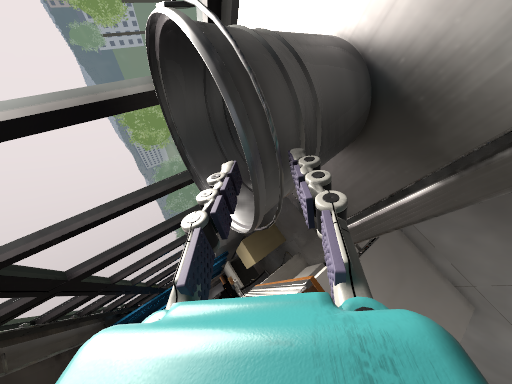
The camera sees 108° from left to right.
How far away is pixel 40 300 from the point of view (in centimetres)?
123.1

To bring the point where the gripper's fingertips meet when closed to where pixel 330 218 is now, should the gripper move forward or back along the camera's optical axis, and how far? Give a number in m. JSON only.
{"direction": "back", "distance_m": 0.069}

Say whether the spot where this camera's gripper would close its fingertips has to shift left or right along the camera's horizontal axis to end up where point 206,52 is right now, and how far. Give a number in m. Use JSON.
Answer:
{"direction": "left", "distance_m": 0.042}

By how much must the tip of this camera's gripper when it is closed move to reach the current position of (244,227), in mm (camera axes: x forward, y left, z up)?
(136, 24, -66)

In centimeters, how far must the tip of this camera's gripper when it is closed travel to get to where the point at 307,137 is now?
9.1

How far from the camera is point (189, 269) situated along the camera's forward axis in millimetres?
74

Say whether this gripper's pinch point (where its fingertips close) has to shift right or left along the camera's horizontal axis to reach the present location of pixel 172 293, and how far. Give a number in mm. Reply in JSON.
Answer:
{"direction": "left", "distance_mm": 39}

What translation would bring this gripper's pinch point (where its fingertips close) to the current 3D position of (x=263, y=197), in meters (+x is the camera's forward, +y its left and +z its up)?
(0.029, -0.001, -0.017)

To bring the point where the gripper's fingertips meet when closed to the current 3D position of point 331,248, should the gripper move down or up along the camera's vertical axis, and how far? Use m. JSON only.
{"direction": "down", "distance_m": 0.032}

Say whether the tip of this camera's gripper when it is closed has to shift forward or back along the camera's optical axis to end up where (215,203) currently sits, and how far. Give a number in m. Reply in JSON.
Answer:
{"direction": "back", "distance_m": 0.038}

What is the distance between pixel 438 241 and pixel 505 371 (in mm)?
888

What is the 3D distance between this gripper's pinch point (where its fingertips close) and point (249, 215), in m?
0.165

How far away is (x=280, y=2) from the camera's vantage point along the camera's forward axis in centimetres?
33.9

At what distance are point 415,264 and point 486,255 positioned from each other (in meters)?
0.302

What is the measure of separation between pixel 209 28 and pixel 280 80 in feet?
0.249

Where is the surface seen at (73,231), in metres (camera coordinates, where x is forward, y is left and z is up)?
(0.899, 0.881, -0.191)

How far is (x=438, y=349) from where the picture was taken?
3.0 centimetres

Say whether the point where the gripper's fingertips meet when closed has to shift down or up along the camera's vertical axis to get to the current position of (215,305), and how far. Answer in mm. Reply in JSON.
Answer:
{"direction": "down", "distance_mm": 42}

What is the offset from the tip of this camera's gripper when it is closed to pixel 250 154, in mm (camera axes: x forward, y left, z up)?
(1, 11, 18)

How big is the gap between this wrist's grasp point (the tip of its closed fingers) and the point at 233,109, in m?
0.056
